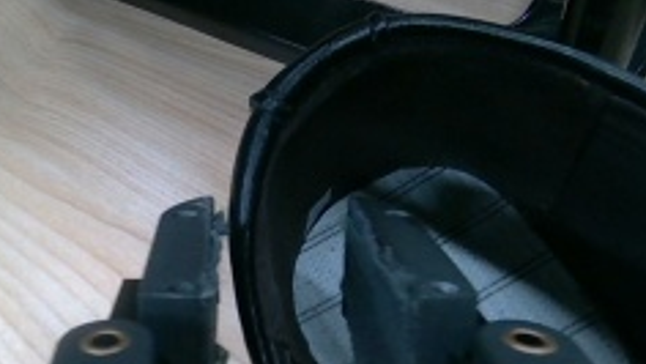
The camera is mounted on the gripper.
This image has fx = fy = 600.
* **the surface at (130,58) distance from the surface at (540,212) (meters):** 0.17
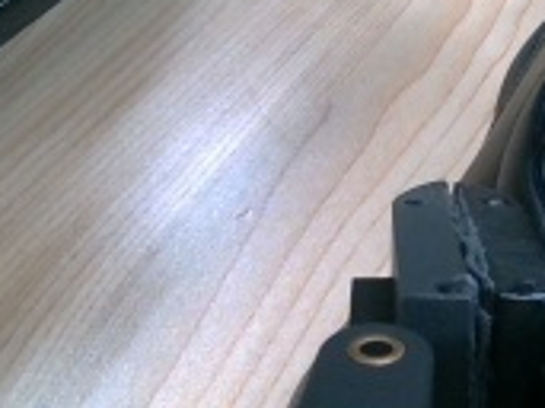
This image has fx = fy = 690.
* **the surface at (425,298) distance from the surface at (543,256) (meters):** 0.02
